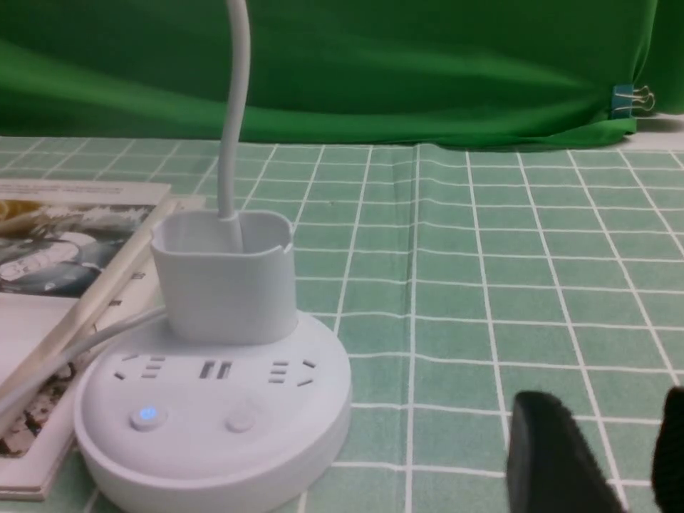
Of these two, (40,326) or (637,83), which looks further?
(637,83)

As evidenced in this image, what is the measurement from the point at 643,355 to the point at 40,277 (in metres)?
0.36

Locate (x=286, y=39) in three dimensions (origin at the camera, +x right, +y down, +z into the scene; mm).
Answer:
(-54, -215, 649)

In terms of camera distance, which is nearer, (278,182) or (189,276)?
(189,276)

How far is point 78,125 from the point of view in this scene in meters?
0.70

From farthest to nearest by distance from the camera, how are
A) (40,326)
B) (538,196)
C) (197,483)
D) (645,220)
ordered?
(538,196), (645,220), (40,326), (197,483)

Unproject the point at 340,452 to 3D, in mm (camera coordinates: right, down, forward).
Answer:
(-1, 97, 320)

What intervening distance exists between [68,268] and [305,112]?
344mm

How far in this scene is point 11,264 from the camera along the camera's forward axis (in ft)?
1.35

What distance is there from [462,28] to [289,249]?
391 mm

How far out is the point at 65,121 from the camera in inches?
27.59

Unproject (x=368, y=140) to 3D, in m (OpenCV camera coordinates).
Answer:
(0.027, -0.119, 0.661)

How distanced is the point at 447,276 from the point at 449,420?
0.14 m

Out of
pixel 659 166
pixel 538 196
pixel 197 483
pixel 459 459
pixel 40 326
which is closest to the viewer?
pixel 197 483

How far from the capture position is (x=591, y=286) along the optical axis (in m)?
0.43

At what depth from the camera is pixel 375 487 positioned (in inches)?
11.84

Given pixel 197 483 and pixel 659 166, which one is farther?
pixel 659 166

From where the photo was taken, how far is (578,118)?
630mm

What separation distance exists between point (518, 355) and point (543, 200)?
0.687ft

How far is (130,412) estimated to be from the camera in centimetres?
30.4

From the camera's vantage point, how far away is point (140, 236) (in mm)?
445

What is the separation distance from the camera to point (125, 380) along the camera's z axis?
324mm

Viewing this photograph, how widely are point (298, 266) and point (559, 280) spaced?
18.4cm
